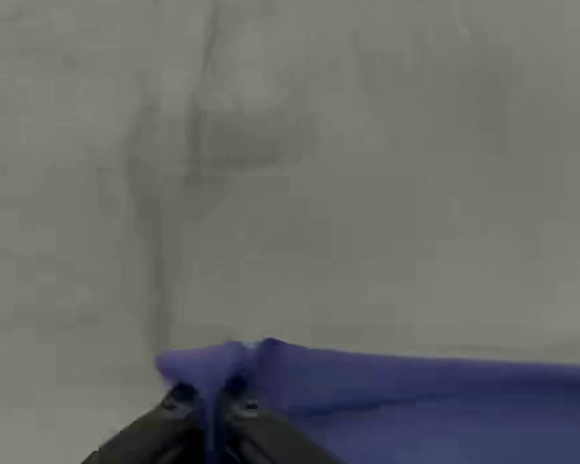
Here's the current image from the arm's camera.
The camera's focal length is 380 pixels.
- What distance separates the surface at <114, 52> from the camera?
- It's about 0.200 m away.
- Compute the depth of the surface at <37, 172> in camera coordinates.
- It's 0.170 m away.
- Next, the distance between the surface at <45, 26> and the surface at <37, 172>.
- Close to 0.131 m.
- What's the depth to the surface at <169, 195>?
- Approximately 0.177 m.
